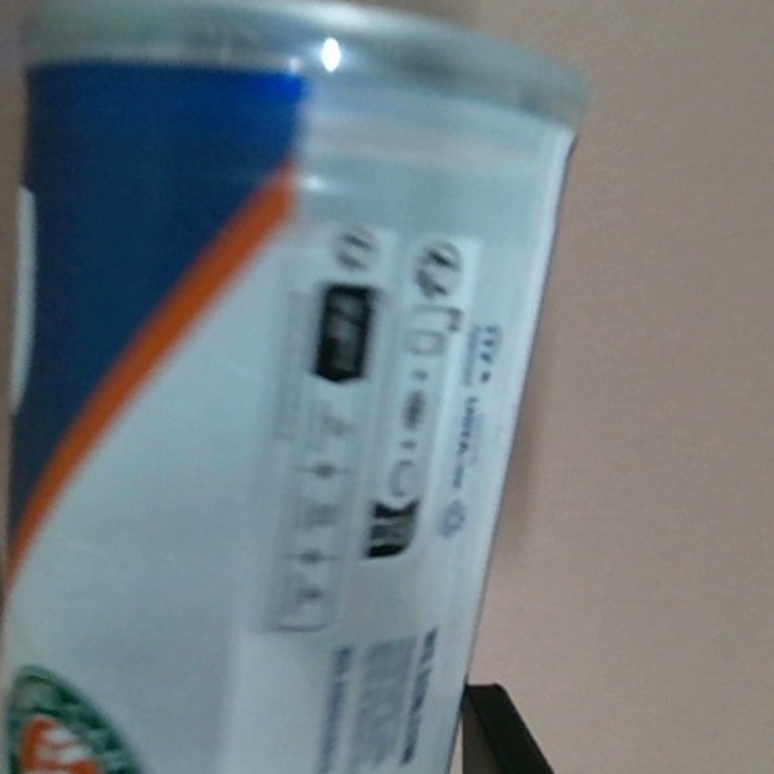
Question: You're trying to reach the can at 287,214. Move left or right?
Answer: right

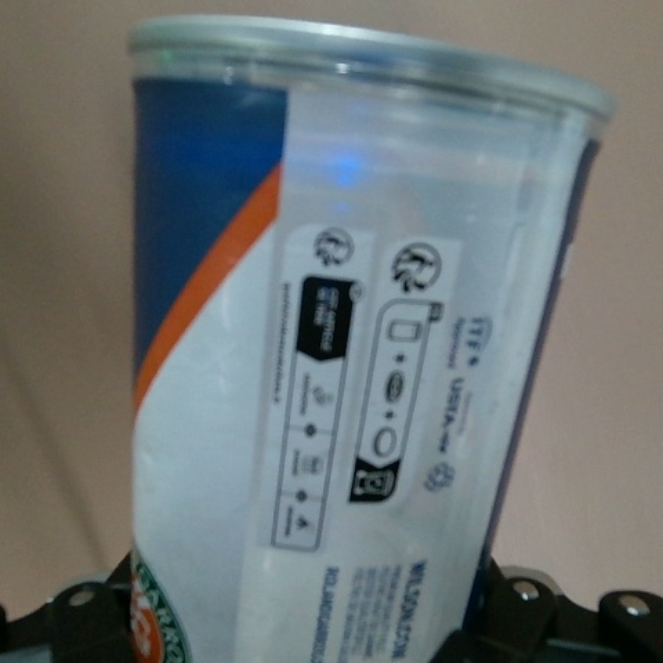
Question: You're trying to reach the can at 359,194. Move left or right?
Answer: right

